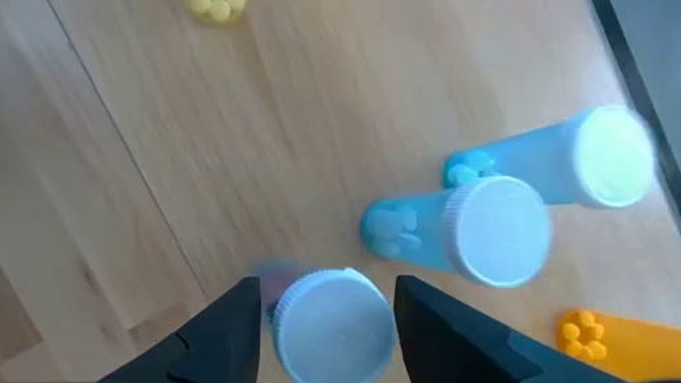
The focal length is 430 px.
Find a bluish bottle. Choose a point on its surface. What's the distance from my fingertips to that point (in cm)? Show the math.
Where the fingertips would meet: pixel (336, 292), depth ≈ 10.9 cm
Bluish bottle: pixel (328, 330), depth ≈ 9.5 cm
Forward = object depth - fingertip depth = 9.5 - 10.9 = -1.4 cm
Right of the fingertips ≈ -0.3 cm
Down from the fingertips ≈ 0.6 cm
Total distance = √(forward² + right² + down²) = √((-1.4)² + (-0.3)² + 0.6²) = 1.6 cm
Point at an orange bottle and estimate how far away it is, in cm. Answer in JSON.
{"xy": [639, 339], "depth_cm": 15.5}
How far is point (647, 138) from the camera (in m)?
0.112
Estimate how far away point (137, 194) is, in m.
0.277
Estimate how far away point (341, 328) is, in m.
0.096
